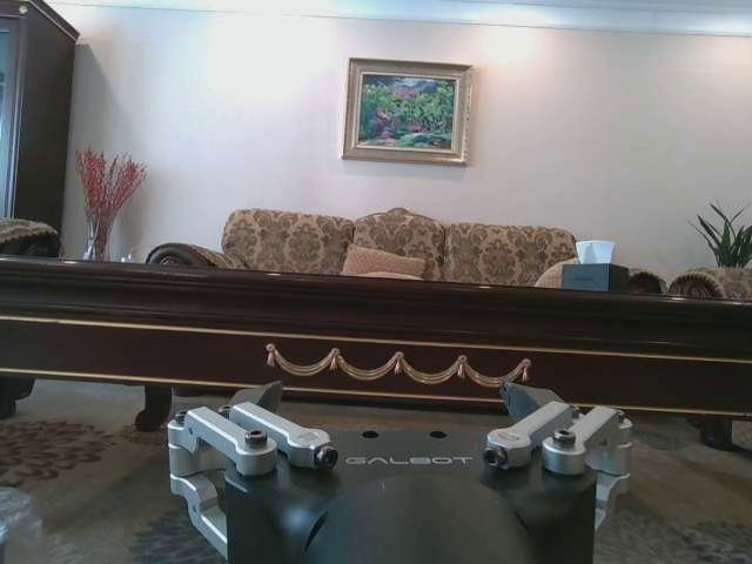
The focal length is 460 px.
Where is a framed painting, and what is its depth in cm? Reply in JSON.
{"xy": [408, 108], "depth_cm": 299.0}
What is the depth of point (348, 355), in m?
0.80
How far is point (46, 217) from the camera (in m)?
2.83
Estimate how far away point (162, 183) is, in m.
3.00
